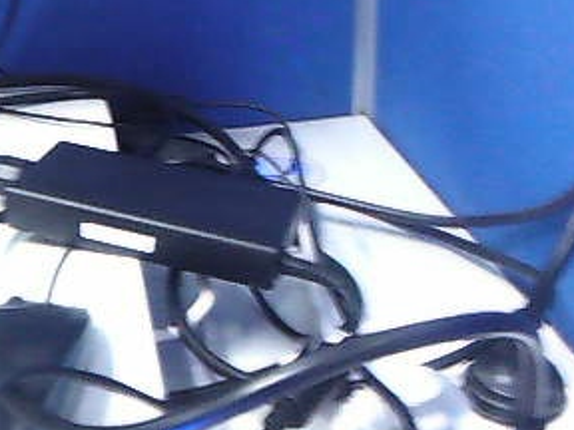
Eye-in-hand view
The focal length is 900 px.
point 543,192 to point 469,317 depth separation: 22 cm.
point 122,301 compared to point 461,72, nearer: Point 122,301.
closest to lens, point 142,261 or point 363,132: Point 142,261.
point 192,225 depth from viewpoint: 39 cm.
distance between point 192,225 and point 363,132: 31 cm.
